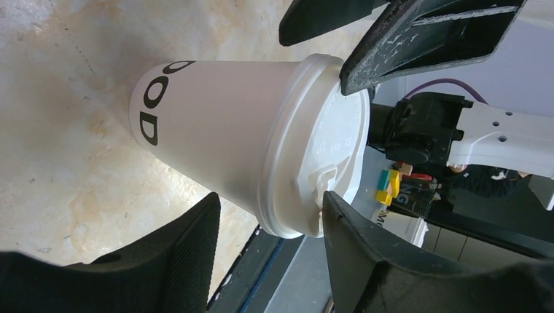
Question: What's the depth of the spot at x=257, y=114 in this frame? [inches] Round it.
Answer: About 5 inches

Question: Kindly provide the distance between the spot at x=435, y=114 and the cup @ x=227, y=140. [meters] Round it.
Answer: About 0.34 meters

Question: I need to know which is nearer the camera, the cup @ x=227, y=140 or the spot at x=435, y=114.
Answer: The cup @ x=227, y=140

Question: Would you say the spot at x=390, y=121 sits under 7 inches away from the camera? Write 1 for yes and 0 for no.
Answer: 0

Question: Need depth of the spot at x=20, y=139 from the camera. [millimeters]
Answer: About 141 millimeters

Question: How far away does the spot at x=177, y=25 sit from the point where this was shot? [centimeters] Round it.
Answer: About 20 centimeters

